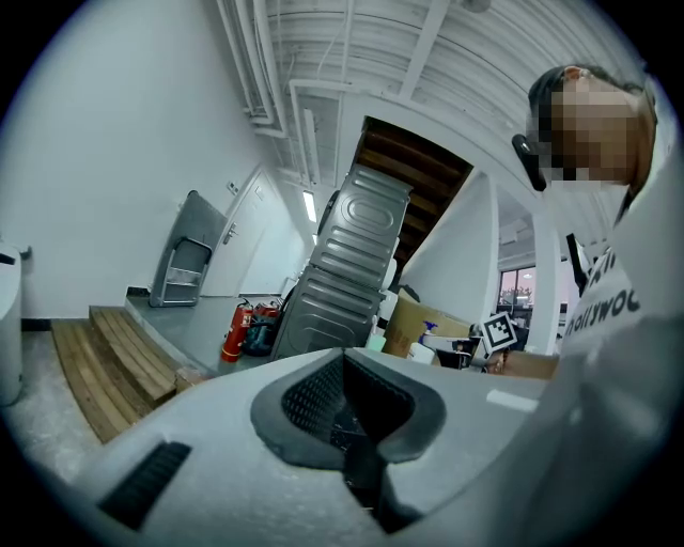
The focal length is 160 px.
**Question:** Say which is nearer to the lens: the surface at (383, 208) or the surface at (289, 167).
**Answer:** surface at (383, 208)

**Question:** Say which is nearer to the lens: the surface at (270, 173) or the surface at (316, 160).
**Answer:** surface at (316, 160)

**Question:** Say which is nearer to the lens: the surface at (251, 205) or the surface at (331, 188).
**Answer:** surface at (251, 205)

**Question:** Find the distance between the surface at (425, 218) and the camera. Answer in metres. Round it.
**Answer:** 2.0

